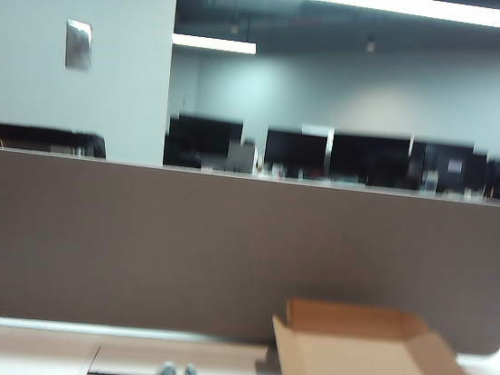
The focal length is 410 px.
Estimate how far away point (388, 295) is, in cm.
79.4
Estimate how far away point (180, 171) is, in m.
0.731
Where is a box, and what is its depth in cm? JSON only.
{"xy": [373, 366], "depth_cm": 65.5}
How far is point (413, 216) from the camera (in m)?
0.758
